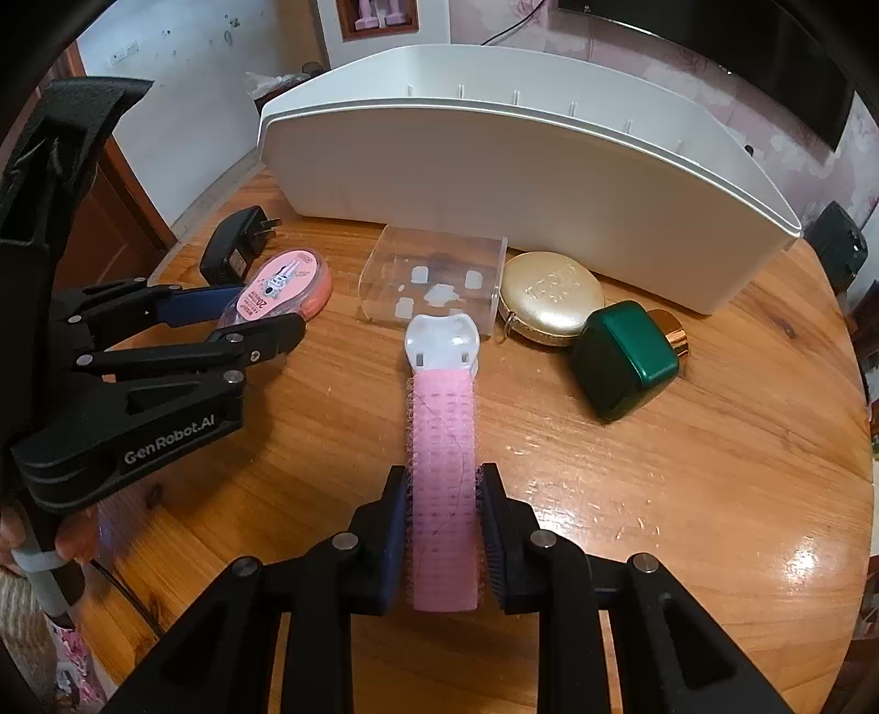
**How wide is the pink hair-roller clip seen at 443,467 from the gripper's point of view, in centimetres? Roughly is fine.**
2 centimetres, roughly.

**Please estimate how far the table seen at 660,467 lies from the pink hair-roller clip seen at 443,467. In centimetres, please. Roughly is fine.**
Estimated: 9 centimetres.

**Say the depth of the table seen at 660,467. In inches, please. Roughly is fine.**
It's roughly 4 inches from the lens.

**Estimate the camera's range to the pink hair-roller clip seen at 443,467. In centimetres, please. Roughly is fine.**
Close to 11 centimetres.

